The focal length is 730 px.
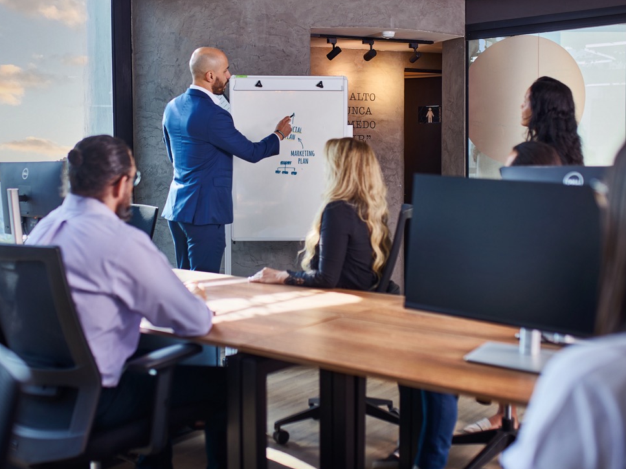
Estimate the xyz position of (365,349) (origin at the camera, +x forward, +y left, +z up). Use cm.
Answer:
(203, -14, -32)

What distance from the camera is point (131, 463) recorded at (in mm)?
3051

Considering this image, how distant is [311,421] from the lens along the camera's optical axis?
3.69 metres

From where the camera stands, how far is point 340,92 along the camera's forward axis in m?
5.17

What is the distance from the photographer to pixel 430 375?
5.79 feet

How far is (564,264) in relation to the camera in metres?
1.72

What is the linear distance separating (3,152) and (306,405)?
2.78 metres

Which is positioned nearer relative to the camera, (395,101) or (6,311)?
(6,311)

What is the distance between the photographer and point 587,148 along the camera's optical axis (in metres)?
5.52

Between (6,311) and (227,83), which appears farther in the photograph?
(227,83)

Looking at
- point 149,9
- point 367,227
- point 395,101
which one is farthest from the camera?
point 395,101

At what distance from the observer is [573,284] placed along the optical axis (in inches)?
67.6

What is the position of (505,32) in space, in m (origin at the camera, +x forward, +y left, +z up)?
(5.74, -1.50, 1.58)

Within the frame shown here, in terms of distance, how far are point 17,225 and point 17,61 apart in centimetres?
213

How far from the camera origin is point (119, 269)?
207 cm

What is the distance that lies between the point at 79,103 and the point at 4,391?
4.89 metres

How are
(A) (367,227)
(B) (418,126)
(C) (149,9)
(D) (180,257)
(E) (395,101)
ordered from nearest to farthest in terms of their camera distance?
(A) (367,227)
(D) (180,257)
(C) (149,9)
(E) (395,101)
(B) (418,126)

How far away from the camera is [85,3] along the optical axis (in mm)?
5405

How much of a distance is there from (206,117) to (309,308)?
207cm

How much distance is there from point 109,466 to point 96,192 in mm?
1469

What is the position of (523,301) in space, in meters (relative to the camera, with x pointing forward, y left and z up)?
(1.79, -0.51, -0.16)

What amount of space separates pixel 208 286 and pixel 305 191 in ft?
7.13

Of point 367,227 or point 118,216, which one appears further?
point 367,227
